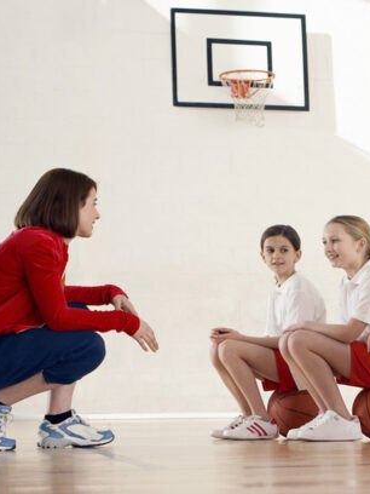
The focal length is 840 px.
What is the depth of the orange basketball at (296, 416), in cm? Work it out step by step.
Edges: (272, 419), (310, 396)
Actual size ~ 18.4 cm
Size in pixels = sqrt((310 - 272)**2 + (419 - 396)**2) = 44 px
Distance from the camera = focal length * actual size / size in pixels = 840 * 18.4 / 44 = 351.3 cm
